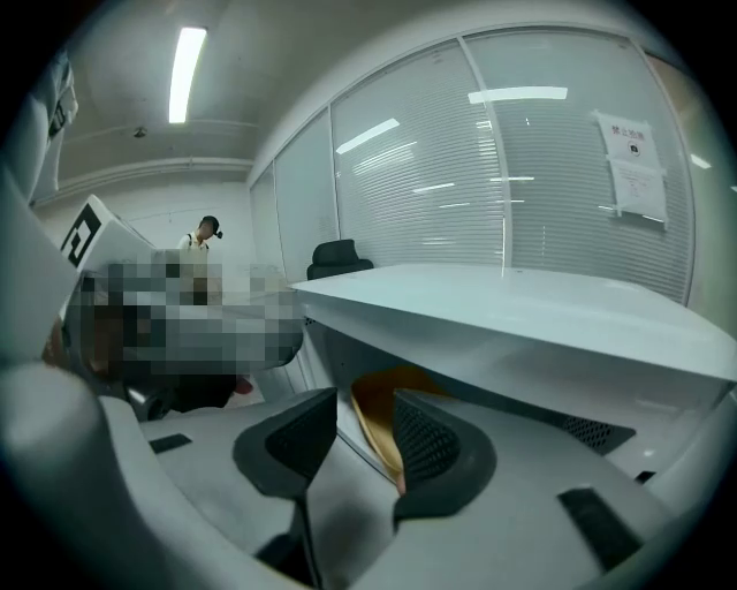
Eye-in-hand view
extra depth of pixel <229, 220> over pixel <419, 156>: 147 centimetres.
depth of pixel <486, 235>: 68 centimetres.
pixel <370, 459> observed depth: 18 centimetres.
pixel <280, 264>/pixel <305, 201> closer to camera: Pixel <305, 201>.
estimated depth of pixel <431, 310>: 8 centimetres.
